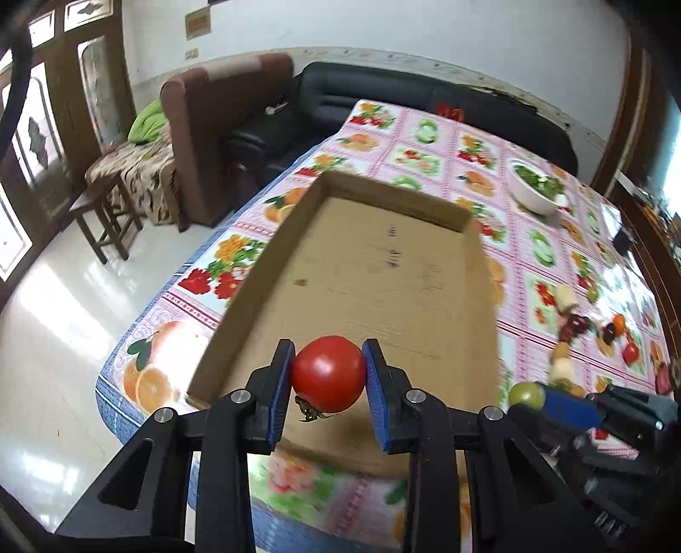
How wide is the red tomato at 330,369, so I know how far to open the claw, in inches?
1.2
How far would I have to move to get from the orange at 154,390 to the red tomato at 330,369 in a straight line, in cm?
16.8
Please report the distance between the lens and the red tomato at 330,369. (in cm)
9.8
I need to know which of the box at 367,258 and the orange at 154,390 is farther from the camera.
box
